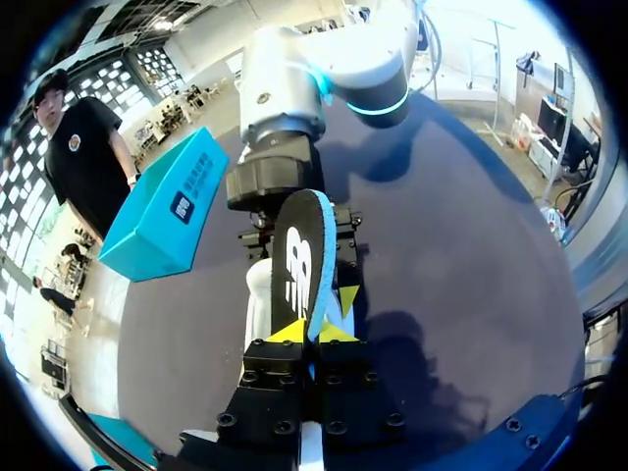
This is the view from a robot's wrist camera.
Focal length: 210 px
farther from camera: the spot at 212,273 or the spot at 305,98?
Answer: Of the spot at 212,273 and the spot at 305,98, the one farther from the camera is the spot at 212,273.
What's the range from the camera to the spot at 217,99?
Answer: The distance between the camera and the spot at 217,99 comes out to 542.4 centimeters.
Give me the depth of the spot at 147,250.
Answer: In camera coordinates, the spot at 147,250 has a depth of 29.2 centimeters.
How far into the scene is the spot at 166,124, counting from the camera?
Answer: Seen from the camera, the spot at 166,124 lies at a depth of 544.7 centimeters.
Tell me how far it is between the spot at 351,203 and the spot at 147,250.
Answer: The vector from the spot at 351,203 to the spot at 147,250 has a length of 36.9 centimeters.
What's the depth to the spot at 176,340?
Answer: The range from the camera to the spot at 176,340 is 28.0 centimeters.
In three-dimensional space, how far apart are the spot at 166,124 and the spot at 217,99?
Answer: The Euclidean distance from the spot at 166,124 to the spot at 217,99 measures 226.2 centimeters.
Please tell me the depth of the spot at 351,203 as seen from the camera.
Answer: The spot at 351,203 sits 31.1 centimeters from the camera.
